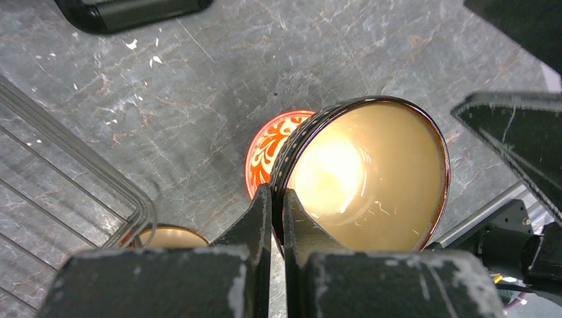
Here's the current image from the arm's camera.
The tan bowl located at <371, 172> sits 19.0cm from the camera.
Along the camera's viewing axis, pixel <99, 110> is 26.2cm out.
In camera coordinates, pixel <81, 240> has a depth of 25.3cm.
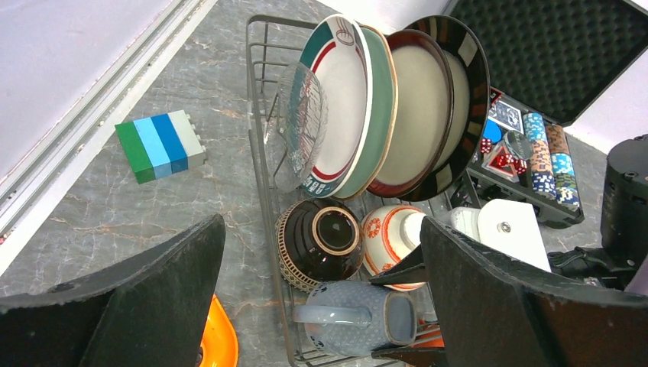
The green-and-blue block located at <160, 145> sits 37.4cm from the camera.
Along the camera's viewing axis, the dark-rimmed plate located at <443, 99> is 34.1cm out.
In camera coordinates, pixel <513, 170> has a depth of 53.0cm.
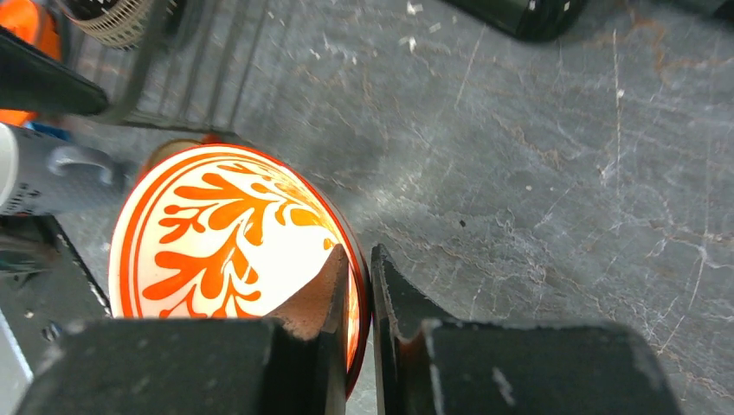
Pixel <205, 35> sits 32.2cm from the camera.
Along the camera's viewing axis, the red-patterned bowl located at <226, 241> is 17.9cm out.
In camera coordinates, pixel <569, 45> has a depth of 21.4cm.
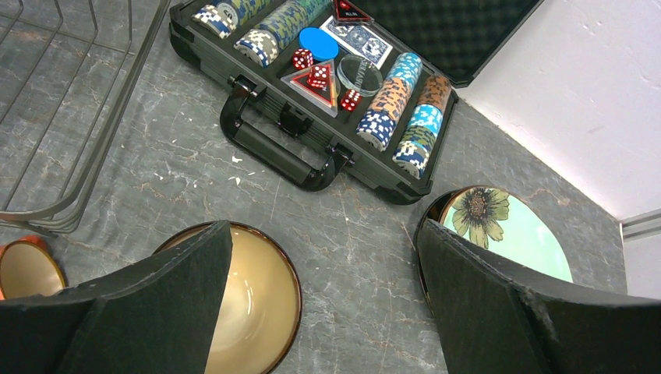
The tan bowl located at <256, 304> sits 26.6cm from the camera.
Along the camera's viewing axis, pixel <97, 126> is 31.9cm out.
In camera coordinates, pixel <114, 61> has a depth of 35.3cm.
